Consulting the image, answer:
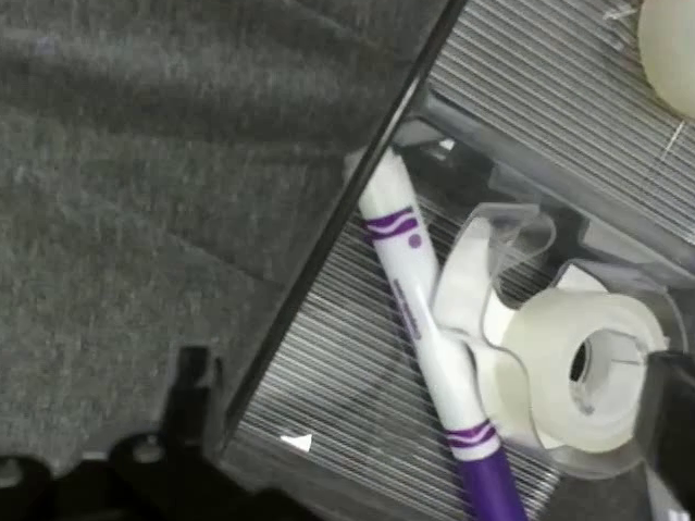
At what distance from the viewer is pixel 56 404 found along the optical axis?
22.9 cm

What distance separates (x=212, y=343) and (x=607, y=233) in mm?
127

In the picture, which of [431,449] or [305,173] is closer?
[305,173]

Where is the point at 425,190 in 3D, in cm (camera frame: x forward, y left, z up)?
(24.1, -2.3, 2.1)

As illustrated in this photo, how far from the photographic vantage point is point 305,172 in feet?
0.774

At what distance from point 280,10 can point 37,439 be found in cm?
14.4

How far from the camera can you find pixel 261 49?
0.746ft

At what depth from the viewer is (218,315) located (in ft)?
0.778

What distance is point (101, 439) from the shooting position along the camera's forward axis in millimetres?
234

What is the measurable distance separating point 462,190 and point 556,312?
0.046 m

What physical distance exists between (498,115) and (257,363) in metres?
0.104

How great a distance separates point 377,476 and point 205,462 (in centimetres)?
15.1

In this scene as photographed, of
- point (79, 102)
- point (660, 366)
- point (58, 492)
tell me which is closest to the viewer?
point (58, 492)

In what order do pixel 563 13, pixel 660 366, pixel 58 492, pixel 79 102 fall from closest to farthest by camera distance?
pixel 58 492, pixel 660 366, pixel 79 102, pixel 563 13

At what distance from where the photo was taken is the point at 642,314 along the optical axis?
0.821 ft

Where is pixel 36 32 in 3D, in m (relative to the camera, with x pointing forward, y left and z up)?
(0.213, 0.084, 0.062)

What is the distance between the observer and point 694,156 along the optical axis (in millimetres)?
259

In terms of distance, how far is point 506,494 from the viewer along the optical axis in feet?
0.846

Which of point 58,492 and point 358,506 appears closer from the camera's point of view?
point 58,492

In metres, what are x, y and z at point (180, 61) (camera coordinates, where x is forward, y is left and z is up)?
(0.223, 0.047, 0.056)

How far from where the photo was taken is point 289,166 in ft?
0.770

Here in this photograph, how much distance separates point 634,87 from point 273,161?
0.112 m

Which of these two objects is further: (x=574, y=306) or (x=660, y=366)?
(x=574, y=306)
